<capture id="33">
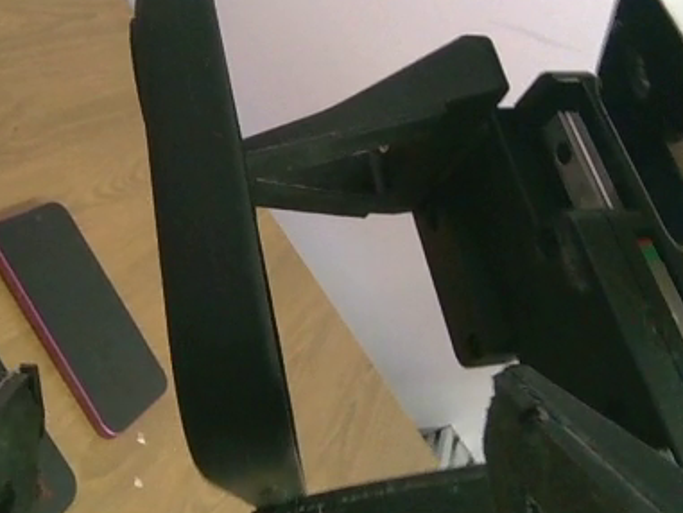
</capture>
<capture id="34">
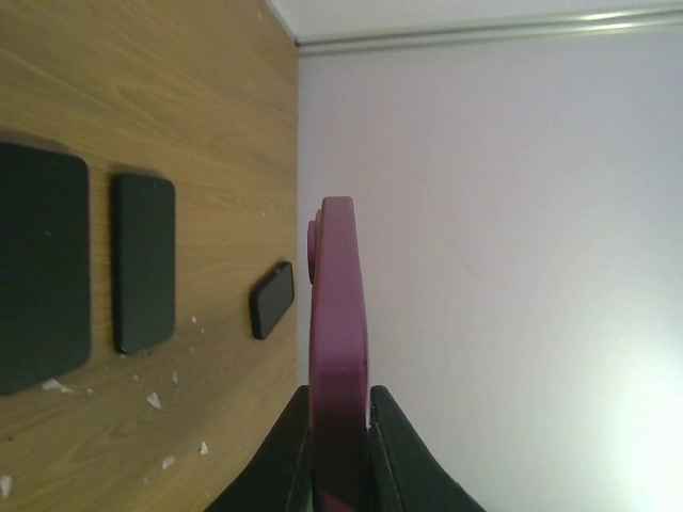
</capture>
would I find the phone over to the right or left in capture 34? left
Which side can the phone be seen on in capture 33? left
